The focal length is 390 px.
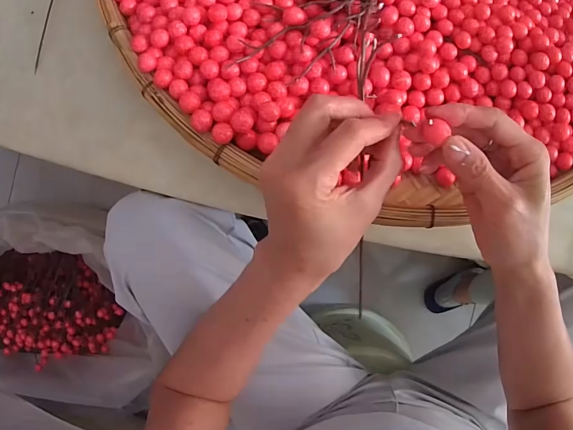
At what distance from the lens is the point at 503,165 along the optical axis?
22.1cm

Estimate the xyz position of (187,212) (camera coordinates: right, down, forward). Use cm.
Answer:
(-9.7, -0.2, 37.5)

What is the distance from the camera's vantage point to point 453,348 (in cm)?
54.8

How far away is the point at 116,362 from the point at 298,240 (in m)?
0.603

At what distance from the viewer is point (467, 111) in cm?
20.2

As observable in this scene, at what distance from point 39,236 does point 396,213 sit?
58.5cm

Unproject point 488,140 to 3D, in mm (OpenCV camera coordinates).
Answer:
(129, -44, 222)

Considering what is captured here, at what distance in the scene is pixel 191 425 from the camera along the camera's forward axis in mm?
281

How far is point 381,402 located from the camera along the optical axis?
0.426 m

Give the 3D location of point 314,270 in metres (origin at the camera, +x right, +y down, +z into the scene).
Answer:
(0.017, 0.034, 0.237)

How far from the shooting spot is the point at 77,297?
70.1 cm

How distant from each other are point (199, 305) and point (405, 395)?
27.9 centimetres

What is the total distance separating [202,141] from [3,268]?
712mm

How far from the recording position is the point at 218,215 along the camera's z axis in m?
0.393

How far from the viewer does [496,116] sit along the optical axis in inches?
7.94

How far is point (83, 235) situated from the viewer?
2.004 ft
